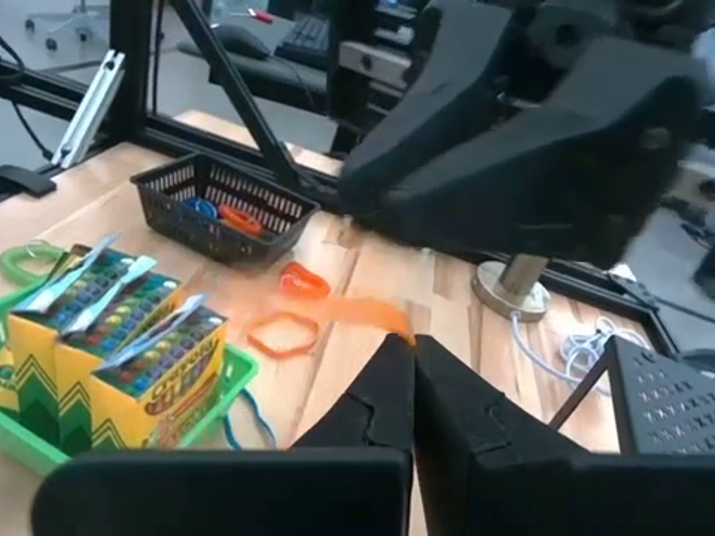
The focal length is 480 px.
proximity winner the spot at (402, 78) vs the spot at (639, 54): The spot at (639, 54).
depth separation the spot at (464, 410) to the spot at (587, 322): 52.0 centimetres.
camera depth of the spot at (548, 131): 11.1 centimetres.
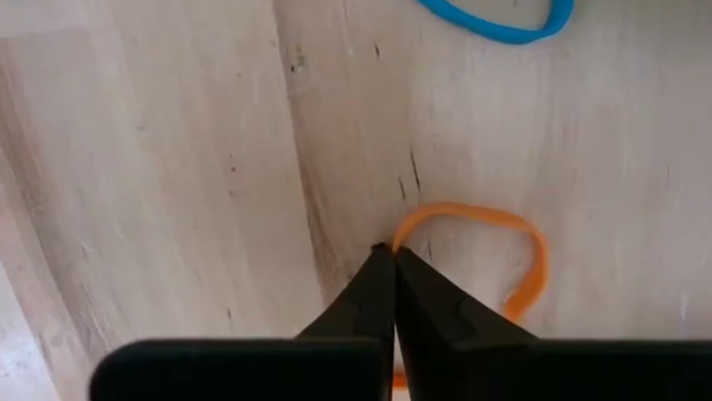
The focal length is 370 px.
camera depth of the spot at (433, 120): 8.5 centimetres.
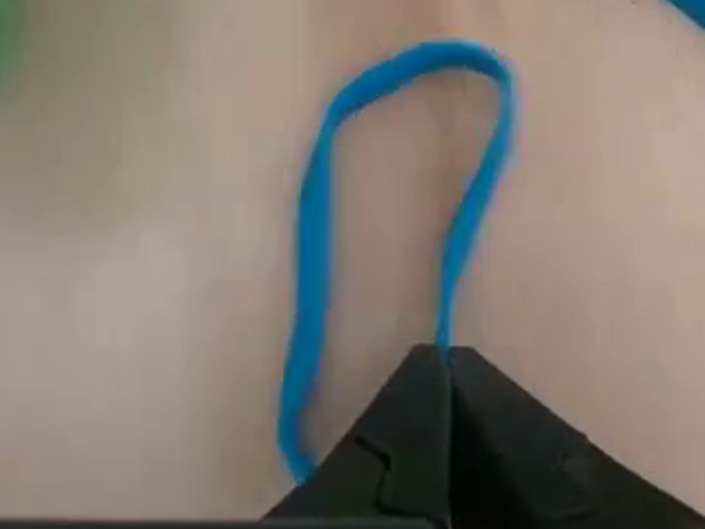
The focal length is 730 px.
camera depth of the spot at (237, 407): 11.2 centimetres.
